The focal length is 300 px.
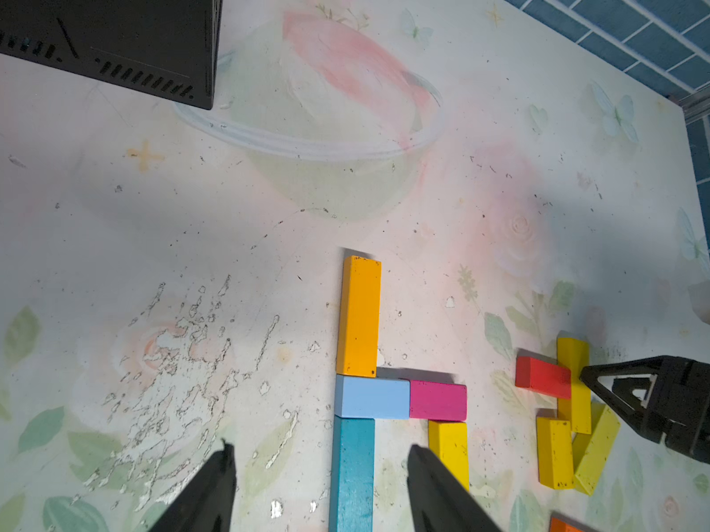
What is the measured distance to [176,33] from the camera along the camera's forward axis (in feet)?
0.57

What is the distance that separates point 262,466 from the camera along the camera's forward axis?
200 millimetres

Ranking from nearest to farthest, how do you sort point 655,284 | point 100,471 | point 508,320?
point 100,471 < point 508,320 < point 655,284

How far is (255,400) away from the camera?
0.21m

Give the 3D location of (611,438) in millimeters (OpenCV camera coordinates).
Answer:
(270, 172, 342)

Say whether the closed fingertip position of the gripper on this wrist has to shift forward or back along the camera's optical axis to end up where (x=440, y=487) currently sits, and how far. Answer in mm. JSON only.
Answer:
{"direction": "back", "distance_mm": 20}

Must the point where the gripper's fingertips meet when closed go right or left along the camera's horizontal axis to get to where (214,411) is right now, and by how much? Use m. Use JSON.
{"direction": "left", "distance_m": 0.087}

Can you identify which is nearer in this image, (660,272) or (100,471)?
(100,471)

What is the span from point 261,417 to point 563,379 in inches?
11.95

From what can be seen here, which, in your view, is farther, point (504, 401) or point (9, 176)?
point (504, 401)

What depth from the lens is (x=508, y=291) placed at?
1.101 ft

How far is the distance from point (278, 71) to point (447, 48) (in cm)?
21.4

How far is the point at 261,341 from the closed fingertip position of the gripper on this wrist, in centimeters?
13.6

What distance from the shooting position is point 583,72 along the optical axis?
488 mm

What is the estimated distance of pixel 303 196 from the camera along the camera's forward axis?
25.1cm

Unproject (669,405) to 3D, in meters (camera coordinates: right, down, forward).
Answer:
(0.240, 0.101, 0.253)

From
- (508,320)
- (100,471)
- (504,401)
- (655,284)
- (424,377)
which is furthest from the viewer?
(655,284)

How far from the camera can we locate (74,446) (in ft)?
0.52

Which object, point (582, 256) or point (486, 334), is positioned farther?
point (582, 256)

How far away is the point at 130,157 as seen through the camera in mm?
198

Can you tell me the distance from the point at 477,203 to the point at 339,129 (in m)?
0.17

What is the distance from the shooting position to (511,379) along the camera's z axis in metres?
0.32

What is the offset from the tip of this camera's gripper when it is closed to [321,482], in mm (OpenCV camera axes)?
(-16, 97, 123)

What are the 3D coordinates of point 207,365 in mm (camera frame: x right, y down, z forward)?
(-104, 65, 196)

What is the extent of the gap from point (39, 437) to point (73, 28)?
227 millimetres

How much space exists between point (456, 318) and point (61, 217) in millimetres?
321

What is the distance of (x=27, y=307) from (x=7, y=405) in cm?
5.3
